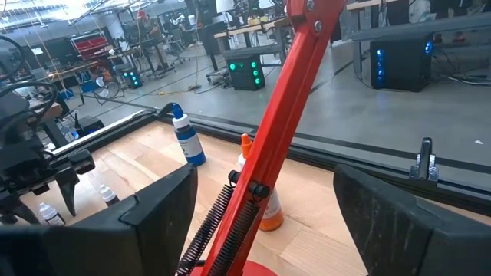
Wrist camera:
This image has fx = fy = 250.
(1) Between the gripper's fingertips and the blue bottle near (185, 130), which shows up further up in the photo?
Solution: the blue bottle near (185, 130)
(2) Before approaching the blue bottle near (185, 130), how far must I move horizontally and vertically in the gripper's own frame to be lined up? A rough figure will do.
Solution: 11 cm left / 8 cm down
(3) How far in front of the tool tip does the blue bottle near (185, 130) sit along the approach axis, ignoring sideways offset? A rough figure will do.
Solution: 31 cm
